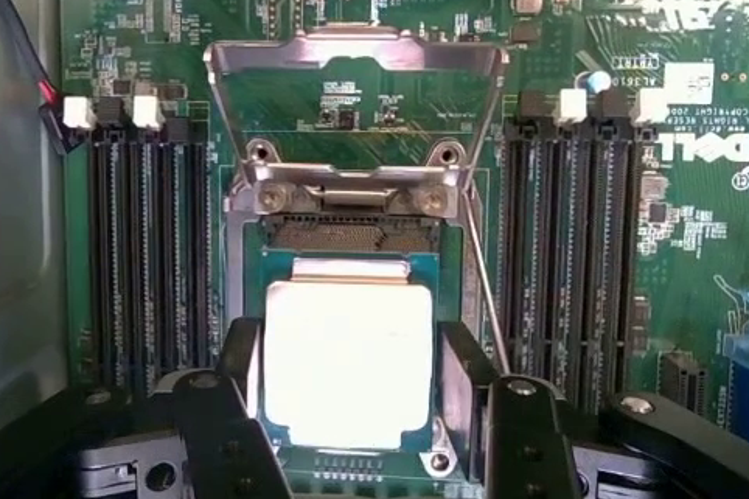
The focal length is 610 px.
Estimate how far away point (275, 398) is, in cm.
14.3
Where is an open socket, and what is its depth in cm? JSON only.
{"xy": [337, 235], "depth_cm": 16.8}
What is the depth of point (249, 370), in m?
0.12
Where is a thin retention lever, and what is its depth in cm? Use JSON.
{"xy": [480, 275], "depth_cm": 18.1}
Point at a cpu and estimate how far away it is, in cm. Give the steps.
Pixel: (347, 361)
Endpoints: (348, 283), (348, 448)
Span in pixels = 448 − 283 = 165 px
Real span ≈ 4.0 cm
Depth = focal length × real span / span in pixels = 610 × 4.0 / 165 = 14.8 cm
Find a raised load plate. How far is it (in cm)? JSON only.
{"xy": [350, 39], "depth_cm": 12.1}
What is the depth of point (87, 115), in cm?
17.4
